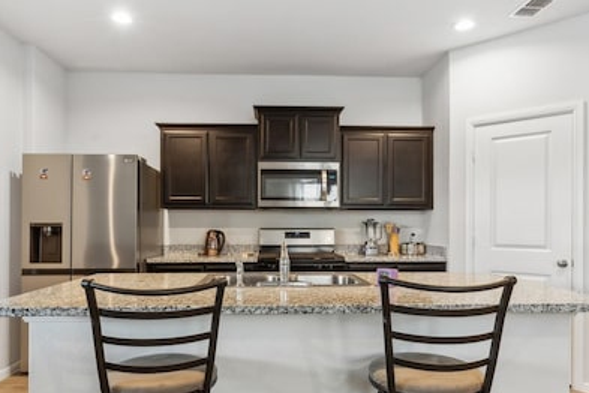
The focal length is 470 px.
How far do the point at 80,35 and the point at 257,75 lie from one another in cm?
171

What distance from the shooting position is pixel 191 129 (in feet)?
14.6

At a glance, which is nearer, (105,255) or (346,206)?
(105,255)

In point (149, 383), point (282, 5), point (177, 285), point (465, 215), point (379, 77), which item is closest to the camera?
point (149, 383)

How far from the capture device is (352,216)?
483cm

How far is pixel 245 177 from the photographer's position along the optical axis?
447cm

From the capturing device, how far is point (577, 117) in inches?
137

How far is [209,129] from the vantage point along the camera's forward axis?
447cm

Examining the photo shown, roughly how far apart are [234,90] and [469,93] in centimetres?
227

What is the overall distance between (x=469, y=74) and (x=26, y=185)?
3792 millimetres

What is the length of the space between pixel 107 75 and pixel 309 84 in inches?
81.5

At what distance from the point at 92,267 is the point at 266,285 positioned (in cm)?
211

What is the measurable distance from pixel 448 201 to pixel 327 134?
50.2 inches

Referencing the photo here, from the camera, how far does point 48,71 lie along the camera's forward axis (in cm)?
437

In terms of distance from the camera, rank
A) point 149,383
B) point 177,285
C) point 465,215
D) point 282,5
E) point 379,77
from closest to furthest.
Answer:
point 149,383 → point 177,285 → point 282,5 → point 465,215 → point 379,77

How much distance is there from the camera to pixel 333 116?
14.8 feet

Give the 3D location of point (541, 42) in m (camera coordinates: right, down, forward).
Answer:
(1.90, -1.17, 3.70)

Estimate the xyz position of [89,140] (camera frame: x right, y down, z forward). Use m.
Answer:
(-2.10, -0.57, 4.79)

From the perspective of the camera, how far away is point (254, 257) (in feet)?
14.3

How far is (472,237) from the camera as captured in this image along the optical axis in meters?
3.99

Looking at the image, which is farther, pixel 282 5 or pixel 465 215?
pixel 465 215

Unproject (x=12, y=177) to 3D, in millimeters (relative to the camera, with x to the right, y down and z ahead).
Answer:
(-2324, -150, 3836)

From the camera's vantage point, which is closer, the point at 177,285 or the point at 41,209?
the point at 177,285
